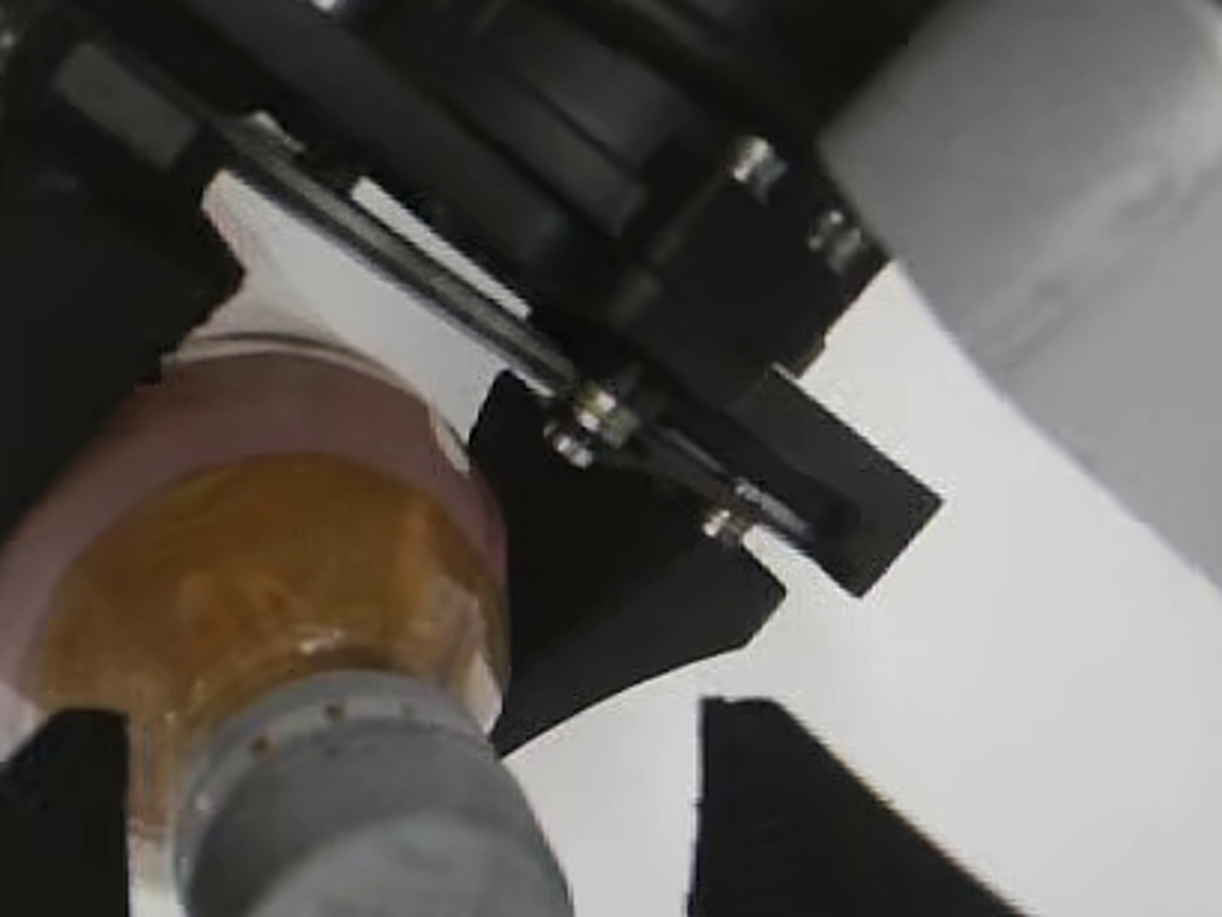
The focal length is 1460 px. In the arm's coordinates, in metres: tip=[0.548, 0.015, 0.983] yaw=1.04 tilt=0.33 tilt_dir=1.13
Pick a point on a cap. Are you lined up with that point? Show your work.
Cap: at (374, 891)
Going straight down, the gripper lands at: (423, 823)
Gap right in the image ≈ -0.007 m
Gap up in the image ≈ 0.003 m
Image right, in the arm's axes = (cos(yaw), sin(yaw)) = (cos(1.04), sin(1.04)) = (0.506, 0.862)
Image up, in the arm's axes = (-sin(yaw), cos(yaw)) = (-0.862, 0.506)
Move = gap right × image right + gap up × image up = -0.007 × (0.506, 0.862) + 0.003 × (-0.862, 0.506) = (-0.006, -0.005) m
Target = tip + move = (0.548, 0.015) + (-0.006, -0.005) = (0.542, 0.010) m
Distance to move = √((-0.006)² + (-0.005)²) = 0.008 m
Lined up (within 0.02 m)? 0.008 < 0.02, so yes
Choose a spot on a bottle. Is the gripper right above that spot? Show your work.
Bottle: at (261, 572)
Going straight down, the gripper lands at: (423, 823)
Gap right in the image ≈ -0.005 m
Gap up in the image ≈ 0.011 m
Image right, in the arm's axes = (cos(yaw), sin(yaw)) = (cos(1.04), sin(1.04)) = (0.506, 0.862)
Image up, in the arm's axes = (-sin(yaw), cos(yaw)) = (-0.862, 0.506)
Move = gap right × image right + gap up × image up = -0.005 × (0.506, 0.862) + 0.011 × (-0.862, 0.506) = (-0.012, 0.001) m
Target = tip + move = (0.548, 0.015) + (-0.012, 0.001) = (0.536, 0.016) m
Distance to move = √((-0.012)² + 0.001²) = 0.012 m
Lined up (within 0.02 m)? 0.012 < 0.02, so yes
